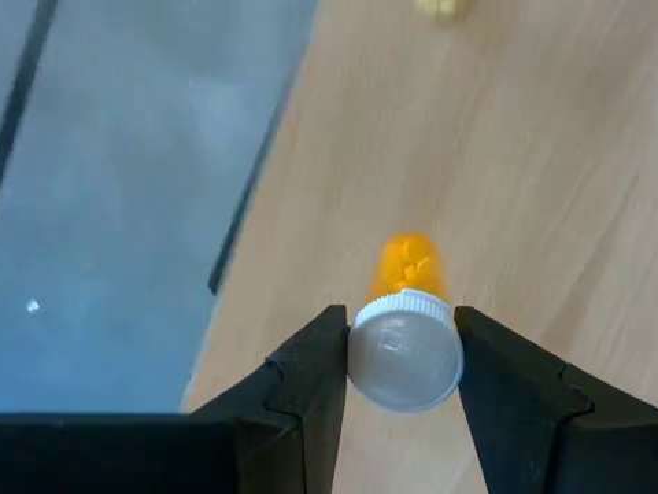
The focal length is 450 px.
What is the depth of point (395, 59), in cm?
18.2
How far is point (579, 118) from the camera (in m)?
0.169
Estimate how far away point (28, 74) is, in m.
0.996
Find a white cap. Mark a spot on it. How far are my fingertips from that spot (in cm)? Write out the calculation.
Where the fingertips would meet: at (408, 328), depth ≈ 11.0 cm
White cap: at (406, 343), depth ≈ 9.3 cm
Forward = object depth − fingertip depth = 9.3 − 11.0 = -1.7 cm
Right of the fingertips ≈ -0.2 cm
Down from the fingertips ≈ 0.0 cm
Distance = √(forward² + right² + down²) = √((-1.7)² + (-0.2)² + 0.0²) = 1.7 cm
